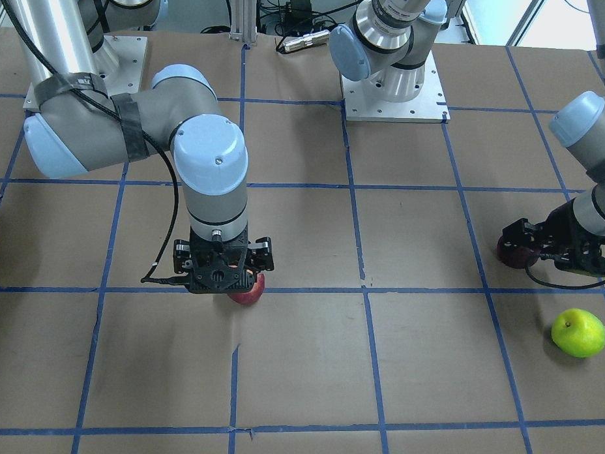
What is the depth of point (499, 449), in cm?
73.8
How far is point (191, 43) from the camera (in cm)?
117.7
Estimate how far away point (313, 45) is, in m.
1.189
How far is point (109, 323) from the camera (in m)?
0.810
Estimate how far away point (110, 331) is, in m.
0.802
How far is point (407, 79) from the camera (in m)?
1.059
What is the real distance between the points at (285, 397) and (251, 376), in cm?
6.7
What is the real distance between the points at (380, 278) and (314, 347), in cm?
19.0
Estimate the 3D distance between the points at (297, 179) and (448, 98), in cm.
46.3
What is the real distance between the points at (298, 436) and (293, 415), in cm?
3.3
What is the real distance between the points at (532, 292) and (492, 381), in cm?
20.2
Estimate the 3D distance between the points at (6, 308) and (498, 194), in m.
1.009
